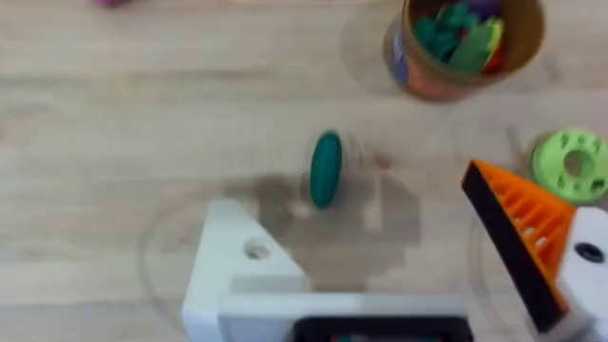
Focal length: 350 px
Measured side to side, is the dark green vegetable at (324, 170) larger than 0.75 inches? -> Yes
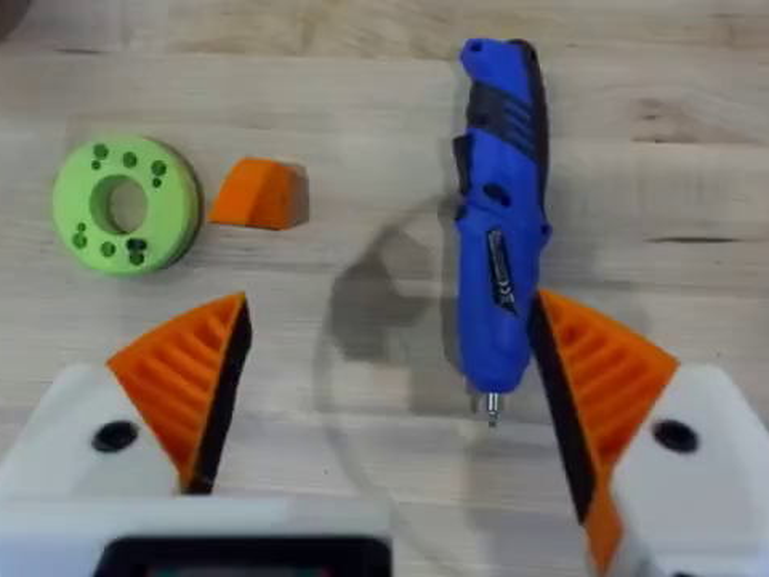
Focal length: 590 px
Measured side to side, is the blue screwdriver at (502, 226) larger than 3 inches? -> No
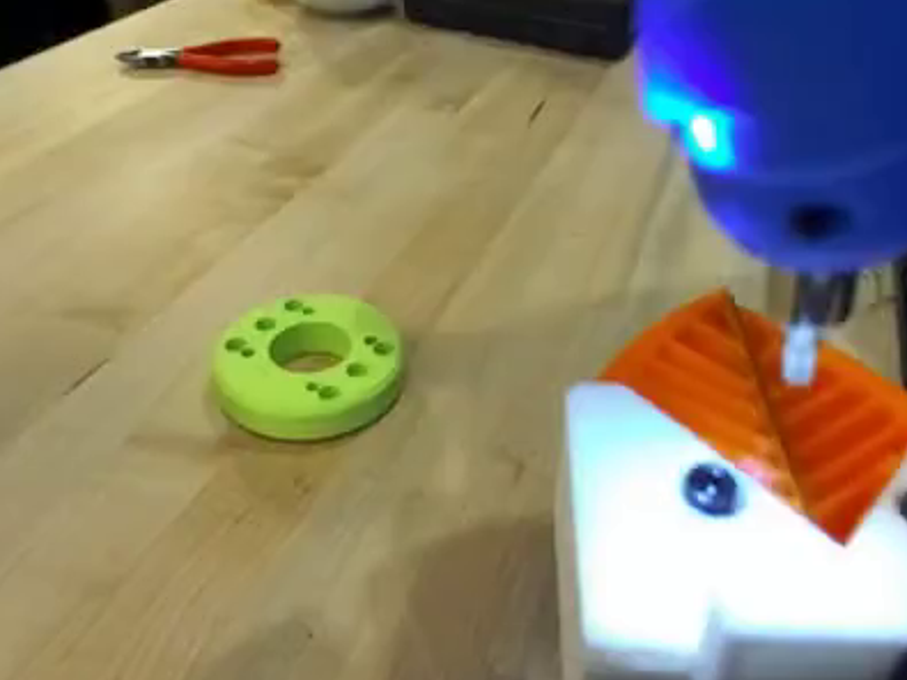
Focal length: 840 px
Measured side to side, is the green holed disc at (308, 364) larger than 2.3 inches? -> Yes
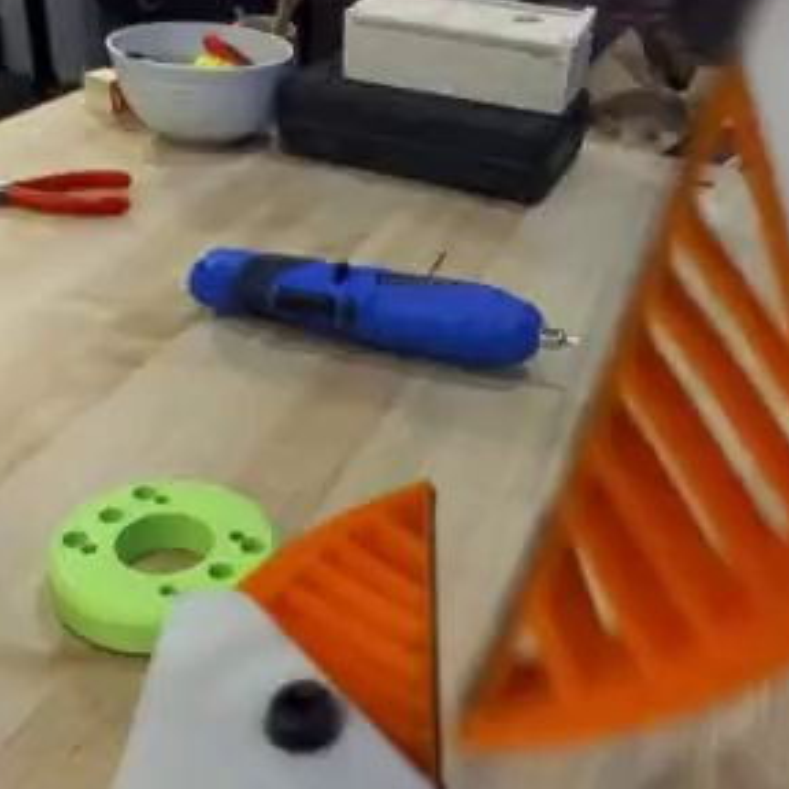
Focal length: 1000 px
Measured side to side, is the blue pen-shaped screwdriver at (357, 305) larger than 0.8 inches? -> Yes
